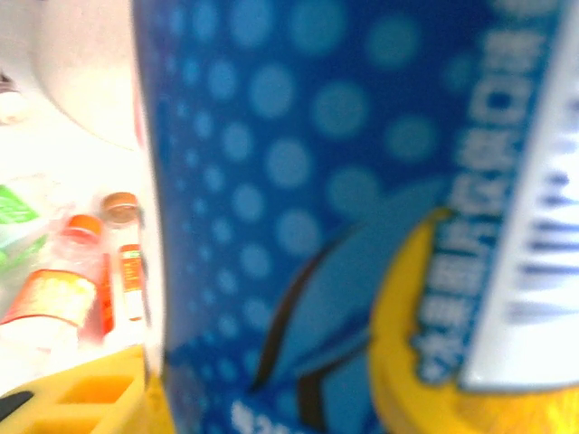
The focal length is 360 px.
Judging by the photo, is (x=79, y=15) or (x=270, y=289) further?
(x=79, y=15)

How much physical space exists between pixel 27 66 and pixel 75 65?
9.4 cm

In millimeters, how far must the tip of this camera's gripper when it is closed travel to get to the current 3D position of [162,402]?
40

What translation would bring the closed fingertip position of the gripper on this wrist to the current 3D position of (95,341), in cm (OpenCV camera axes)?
(-16.9, 7.5, 22.1)

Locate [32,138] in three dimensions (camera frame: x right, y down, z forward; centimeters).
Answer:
(-27.3, -8.6, 38.1)

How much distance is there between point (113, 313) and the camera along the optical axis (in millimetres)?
301

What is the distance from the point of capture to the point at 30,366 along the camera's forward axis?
0.282 m

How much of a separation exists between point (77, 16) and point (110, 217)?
0.203 metres

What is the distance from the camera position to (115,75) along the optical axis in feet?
1.227

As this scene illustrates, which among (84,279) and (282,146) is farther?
(84,279)

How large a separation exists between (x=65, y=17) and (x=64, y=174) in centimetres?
16.2

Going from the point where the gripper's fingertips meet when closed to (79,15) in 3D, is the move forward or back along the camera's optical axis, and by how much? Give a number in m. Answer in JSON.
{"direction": "forward", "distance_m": 0.257}

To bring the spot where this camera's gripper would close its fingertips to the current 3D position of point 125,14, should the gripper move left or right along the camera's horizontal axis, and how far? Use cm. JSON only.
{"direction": "left", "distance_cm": 14.9}

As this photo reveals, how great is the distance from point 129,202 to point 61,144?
0.386 ft

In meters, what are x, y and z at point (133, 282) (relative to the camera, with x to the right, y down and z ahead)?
(-0.133, 0.057, 0.312)

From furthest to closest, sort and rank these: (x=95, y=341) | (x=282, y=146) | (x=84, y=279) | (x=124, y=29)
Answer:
(x=124, y=29), (x=95, y=341), (x=84, y=279), (x=282, y=146)

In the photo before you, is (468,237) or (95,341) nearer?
(468,237)

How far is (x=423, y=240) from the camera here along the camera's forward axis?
51mm

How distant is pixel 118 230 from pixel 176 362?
0.341 m

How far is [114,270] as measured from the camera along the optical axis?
31.8cm

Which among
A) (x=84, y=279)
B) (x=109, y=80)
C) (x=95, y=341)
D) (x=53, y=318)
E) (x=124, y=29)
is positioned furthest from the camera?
(x=109, y=80)

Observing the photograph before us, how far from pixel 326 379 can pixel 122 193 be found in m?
0.371

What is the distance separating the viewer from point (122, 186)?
0.427 metres

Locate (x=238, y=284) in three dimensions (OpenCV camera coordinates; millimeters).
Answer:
(-7, 10, 54)

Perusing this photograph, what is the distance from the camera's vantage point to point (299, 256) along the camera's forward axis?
51mm

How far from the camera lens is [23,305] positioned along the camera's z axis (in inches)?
10.07

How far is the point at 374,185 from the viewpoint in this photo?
4.9cm
